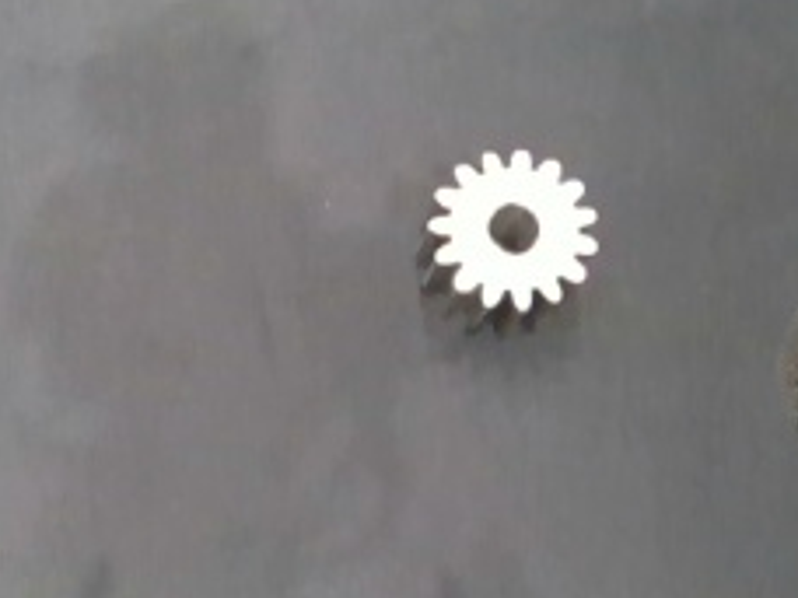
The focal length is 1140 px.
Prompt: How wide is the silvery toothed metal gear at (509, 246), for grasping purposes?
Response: That'd be about 4.7 centimetres.

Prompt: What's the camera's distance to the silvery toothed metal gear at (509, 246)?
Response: 35.6 centimetres.

